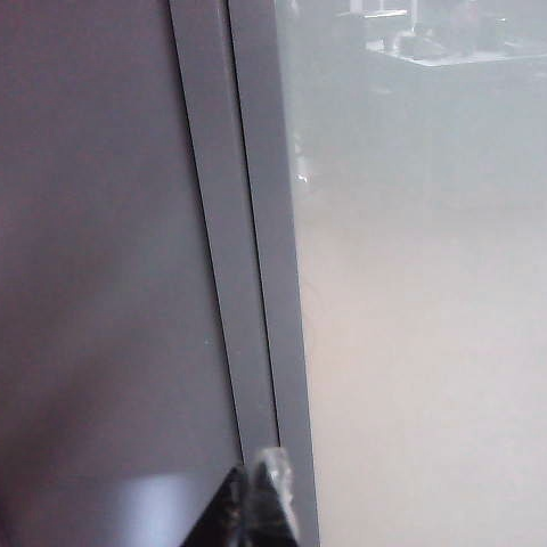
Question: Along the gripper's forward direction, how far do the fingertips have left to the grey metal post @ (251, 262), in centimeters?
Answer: 22.3 cm.

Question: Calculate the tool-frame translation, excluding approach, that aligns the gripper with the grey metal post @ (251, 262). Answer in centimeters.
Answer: 2.8 cm to the left; 8.7 cm down.

